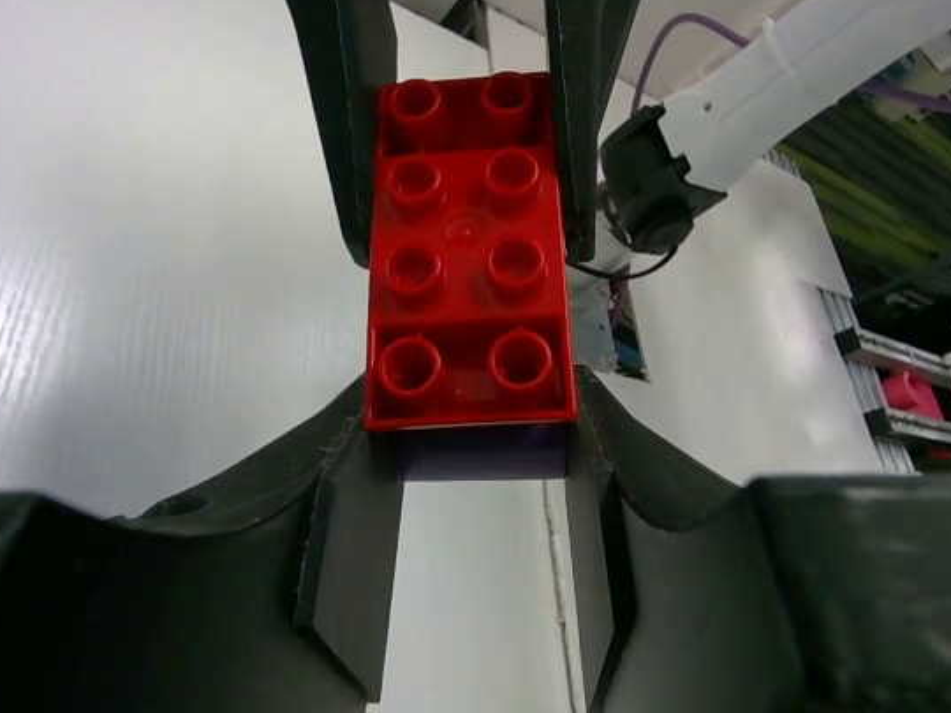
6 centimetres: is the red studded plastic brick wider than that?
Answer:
No.
